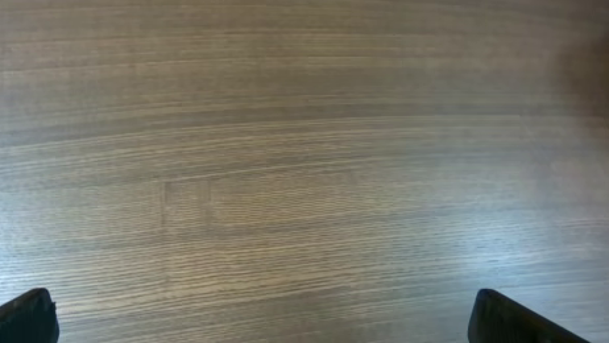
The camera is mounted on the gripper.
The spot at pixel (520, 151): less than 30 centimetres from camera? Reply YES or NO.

NO

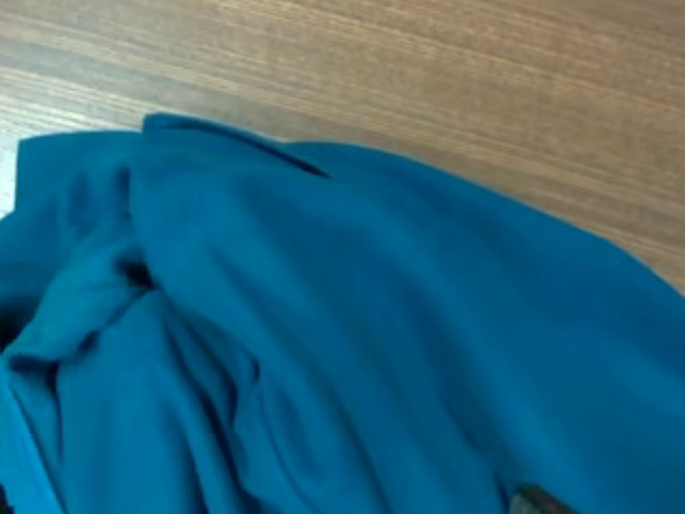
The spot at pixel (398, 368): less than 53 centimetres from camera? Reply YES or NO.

YES

